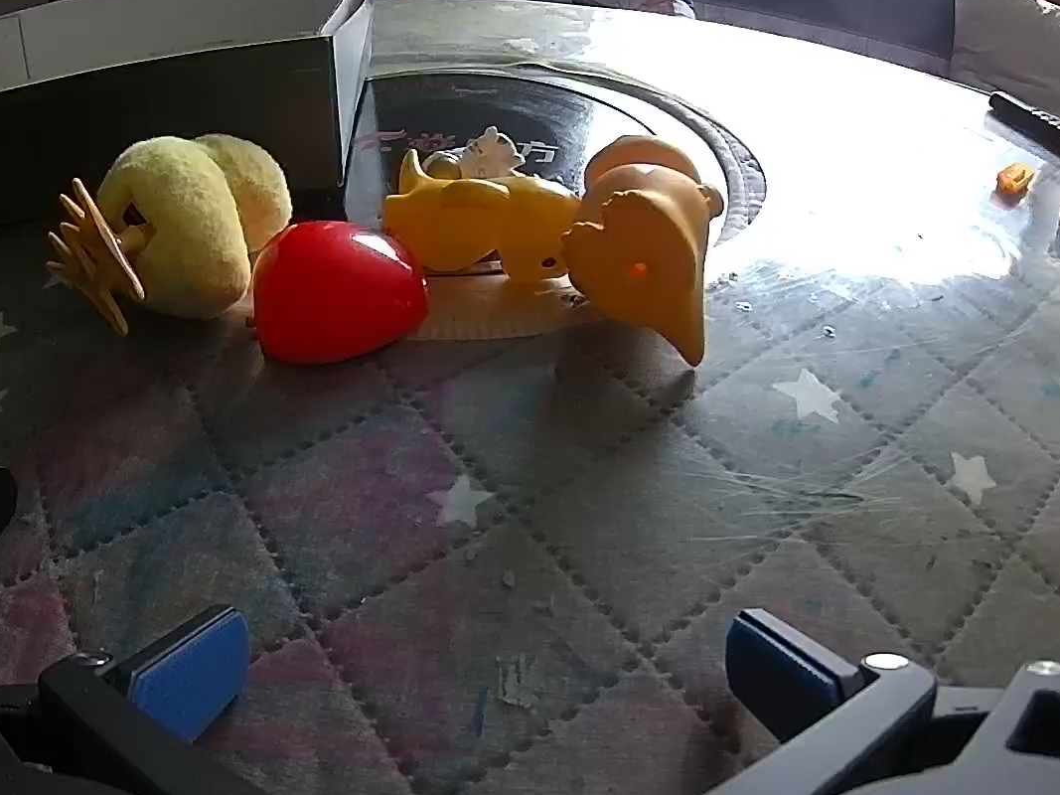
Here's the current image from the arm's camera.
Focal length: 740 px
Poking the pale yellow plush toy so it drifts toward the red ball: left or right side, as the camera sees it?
left
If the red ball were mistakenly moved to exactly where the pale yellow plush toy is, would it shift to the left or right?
left
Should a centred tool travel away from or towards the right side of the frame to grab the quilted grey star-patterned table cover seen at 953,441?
towards
